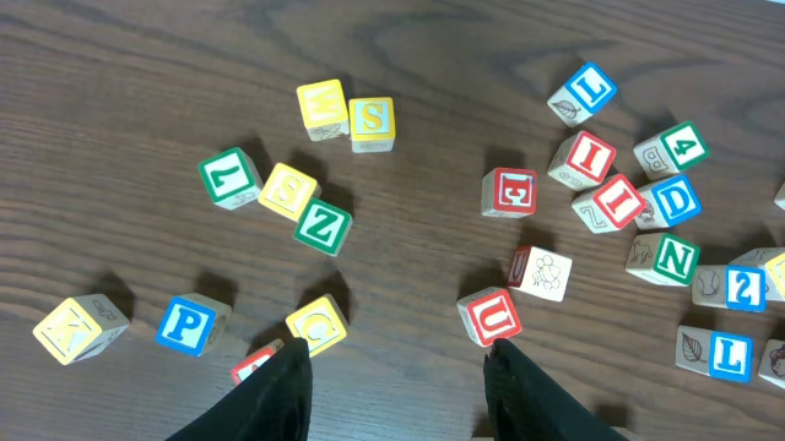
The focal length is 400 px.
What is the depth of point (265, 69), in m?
0.301
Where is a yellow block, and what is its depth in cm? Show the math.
Pixel: (317, 322)
Endpoints: (306, 305), (329, 345)
Apparent span = √((329 − 306)² + (345 − 305)²) = 46 px
Actual span ≈ 3.0 cm
Depth = focal length × actual span / apparent span = 400 × 3.0 / 46 = 26.1 cm
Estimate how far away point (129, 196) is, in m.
0.283
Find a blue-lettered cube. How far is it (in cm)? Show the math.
Pixel: (198, 314)
Endpoints: (183, 350), (204, 297)
Apparent span = √((204 − 183)² + (350 − 297)²) = 57 px
Actual span ≈ 3.4 cm
Depth = focal length × actual span / apparent span = 400 × 3.4 / 57 = 23.9 cm
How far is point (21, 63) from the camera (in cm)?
28.9
